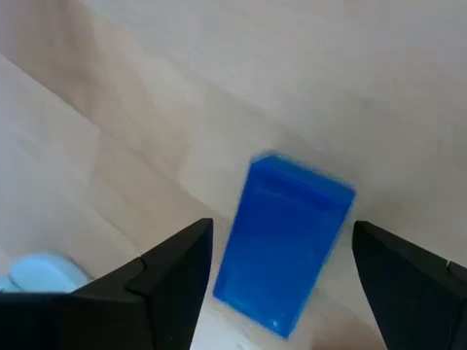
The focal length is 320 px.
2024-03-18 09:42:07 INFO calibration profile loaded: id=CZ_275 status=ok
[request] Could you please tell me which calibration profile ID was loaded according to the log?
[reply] The loaded calibration profile ID is CZ_275.
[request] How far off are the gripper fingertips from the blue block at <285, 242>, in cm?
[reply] 0.6 centimetres.
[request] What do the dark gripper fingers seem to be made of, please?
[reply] Plastic or rubber, it seems
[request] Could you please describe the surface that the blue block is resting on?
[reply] It is resting on a pale brown surface that looks like wood.
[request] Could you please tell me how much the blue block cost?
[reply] I'm sorry, but I can't tell the price of the blue block from a photo.
